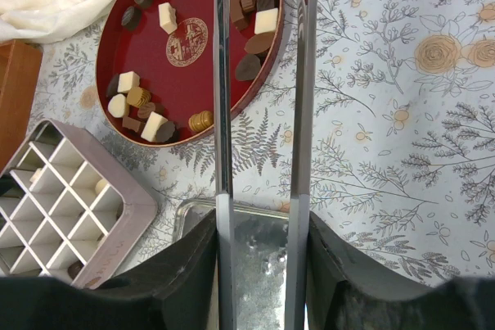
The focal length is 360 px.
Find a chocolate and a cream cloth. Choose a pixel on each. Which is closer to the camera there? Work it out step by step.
Chocolate: pixel (248, 68), depth ~ 39.9 cm
Cream cloth: pixel (33, 6), depth ~ 63.5 cm
Depths: 39.9 < 63.5
Closer: chocolate
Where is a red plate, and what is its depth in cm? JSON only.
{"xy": [140, 51], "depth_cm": 51.4}
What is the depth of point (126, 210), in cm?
38.6
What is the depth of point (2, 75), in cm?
65.8
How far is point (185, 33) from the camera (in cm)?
47.9
